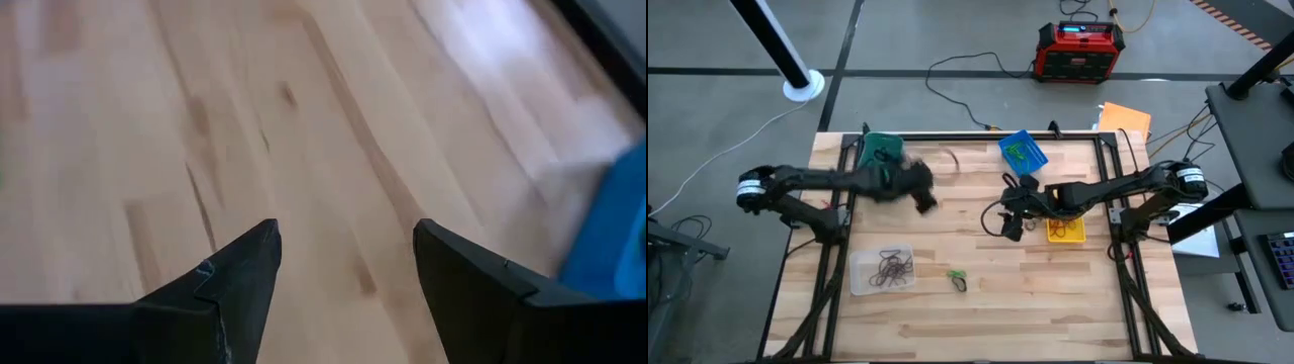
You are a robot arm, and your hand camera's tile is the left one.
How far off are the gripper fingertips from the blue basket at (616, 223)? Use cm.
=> 19.1 cm
